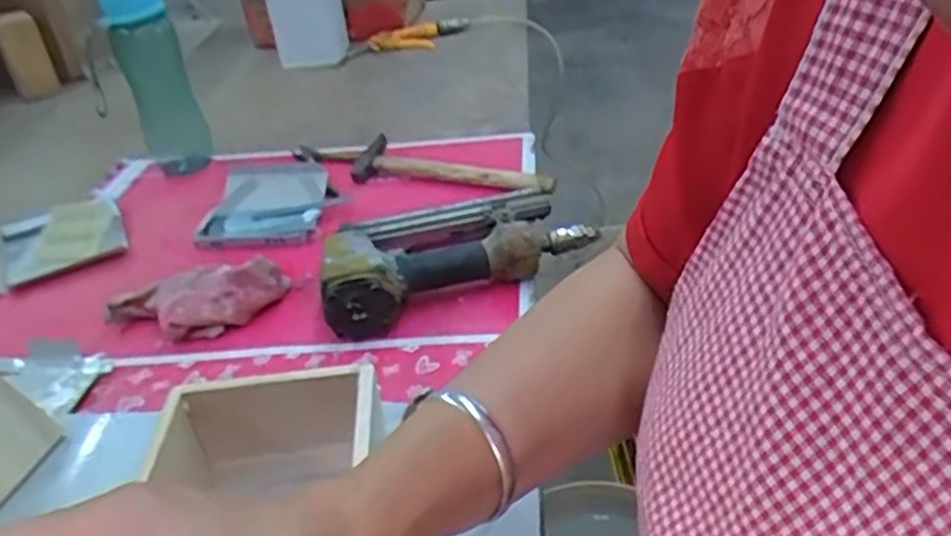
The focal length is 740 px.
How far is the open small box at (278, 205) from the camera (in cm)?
86.5
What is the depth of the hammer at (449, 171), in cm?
86.5
